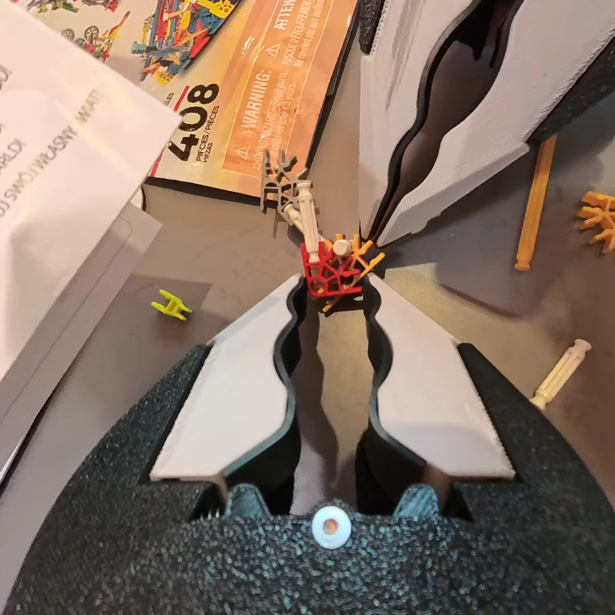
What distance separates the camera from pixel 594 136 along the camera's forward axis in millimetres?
147

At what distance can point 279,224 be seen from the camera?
177 mm

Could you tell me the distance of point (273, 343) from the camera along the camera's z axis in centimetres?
9.6

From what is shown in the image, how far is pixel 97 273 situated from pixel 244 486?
101mm

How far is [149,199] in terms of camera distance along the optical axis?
201 mm

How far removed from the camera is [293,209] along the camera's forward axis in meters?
0.157

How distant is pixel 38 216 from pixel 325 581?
67 mm

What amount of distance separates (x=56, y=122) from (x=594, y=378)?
179 millimetres

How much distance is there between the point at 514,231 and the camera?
146mm

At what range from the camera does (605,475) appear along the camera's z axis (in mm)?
116

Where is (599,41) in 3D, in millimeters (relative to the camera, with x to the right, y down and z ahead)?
(76, -69, 81)

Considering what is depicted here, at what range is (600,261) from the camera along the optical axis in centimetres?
13.4

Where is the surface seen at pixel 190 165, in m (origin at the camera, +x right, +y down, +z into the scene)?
(-0.061, -0.076, 0.188)

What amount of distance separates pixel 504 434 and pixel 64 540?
0.080 m

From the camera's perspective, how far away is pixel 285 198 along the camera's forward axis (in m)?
0.163

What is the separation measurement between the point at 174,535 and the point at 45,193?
0.055 metres

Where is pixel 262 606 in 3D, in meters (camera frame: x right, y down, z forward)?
(-0.006, 0.039, 0.043)
